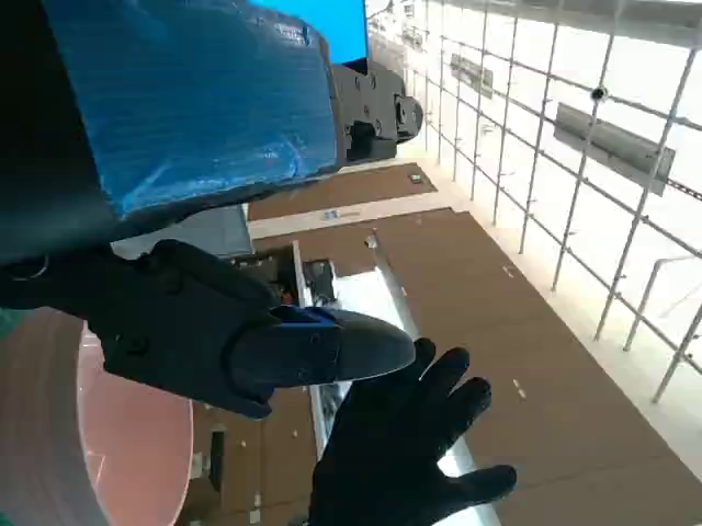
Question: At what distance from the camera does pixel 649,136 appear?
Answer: Depth: 256.3 cm.

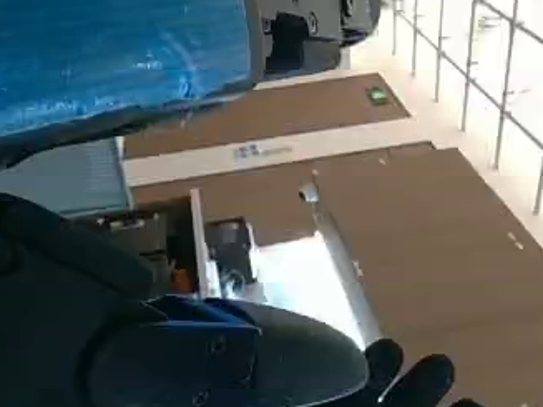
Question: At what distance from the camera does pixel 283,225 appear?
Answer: Depth: 347.9 cm.

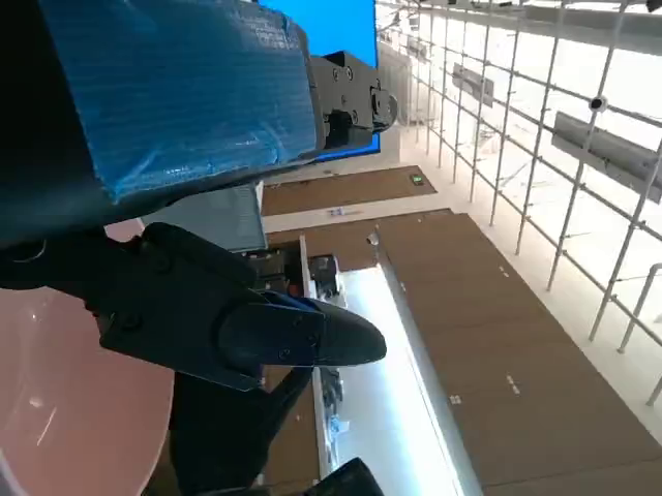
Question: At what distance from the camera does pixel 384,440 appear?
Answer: Depth: 238.1 cm.

